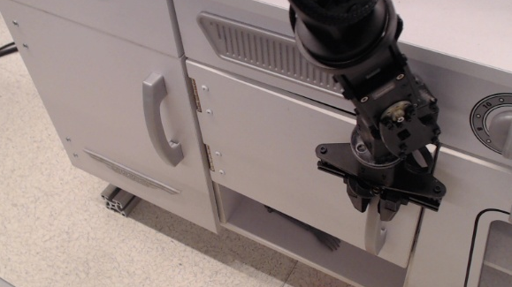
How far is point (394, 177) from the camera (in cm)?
39.7
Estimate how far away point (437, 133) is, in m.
0.346
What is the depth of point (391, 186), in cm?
40.2
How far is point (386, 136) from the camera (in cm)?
31.8
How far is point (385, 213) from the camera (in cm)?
44.0
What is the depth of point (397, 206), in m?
0.416
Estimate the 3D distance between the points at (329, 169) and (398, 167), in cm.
6.2
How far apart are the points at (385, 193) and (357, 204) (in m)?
0.038
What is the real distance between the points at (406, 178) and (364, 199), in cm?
5.8
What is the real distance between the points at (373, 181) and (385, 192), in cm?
2.2
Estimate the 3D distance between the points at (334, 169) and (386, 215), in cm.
5.9
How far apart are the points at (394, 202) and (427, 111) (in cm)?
9.9
